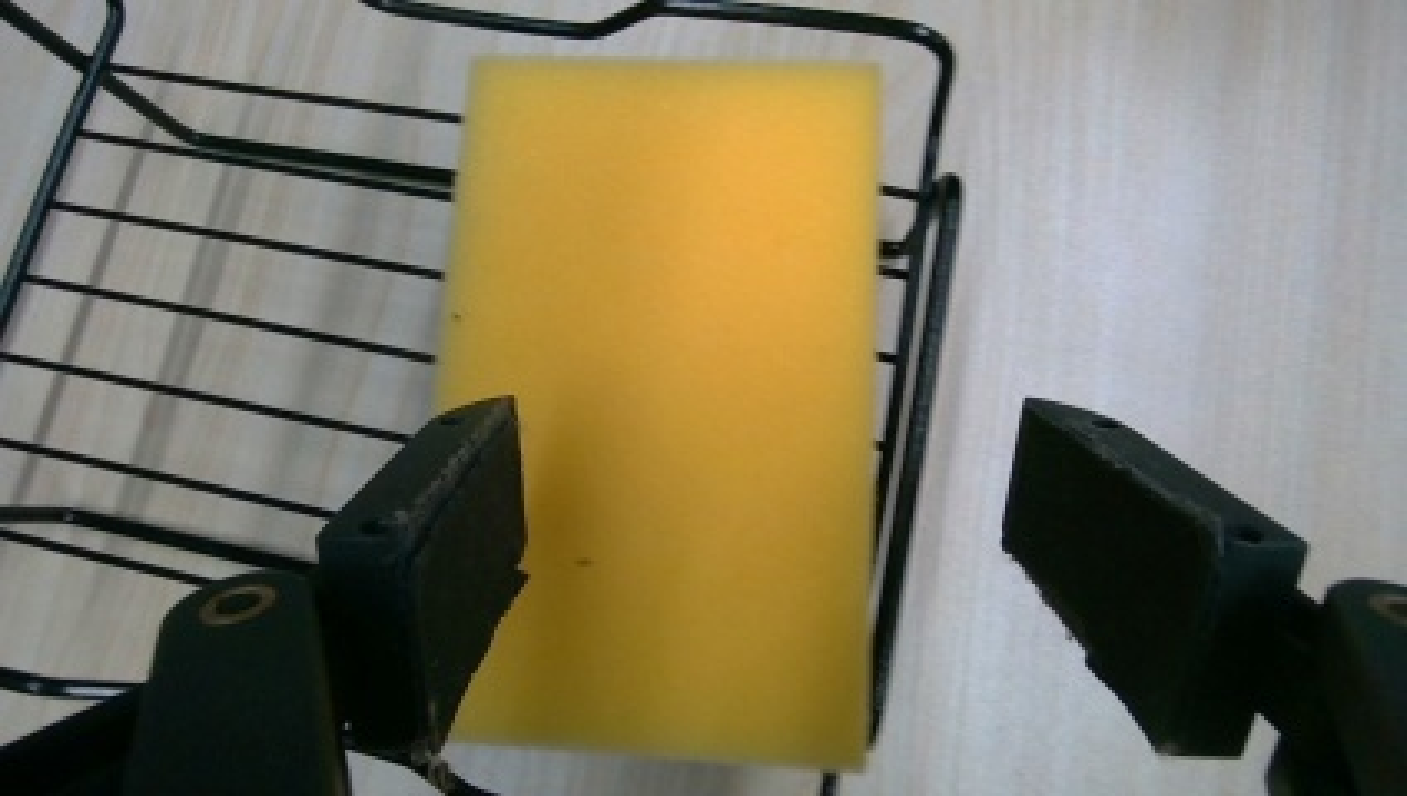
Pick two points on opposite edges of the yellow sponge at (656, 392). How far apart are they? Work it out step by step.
Actual size ≈ 10.9 cm
Edge pixels: (650, 751), (663, 64)
Apparent size = sqrt((663 - 650)^2 + (751 - 64)^2) = 687 px
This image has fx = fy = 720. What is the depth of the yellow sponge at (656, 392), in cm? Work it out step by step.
Distance from the camera = focal length * actual size / apparent size = 720 * 10.9 / 687 = 11.4 cm
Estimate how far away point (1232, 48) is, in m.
0.185
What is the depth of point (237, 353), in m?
0.187
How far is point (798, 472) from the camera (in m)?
0.110
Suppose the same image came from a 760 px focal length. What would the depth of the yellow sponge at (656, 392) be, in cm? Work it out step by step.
Distance from the camera = focal length * actual size / apparent size = 760 * 10.9 / 687 = 12.1 cm
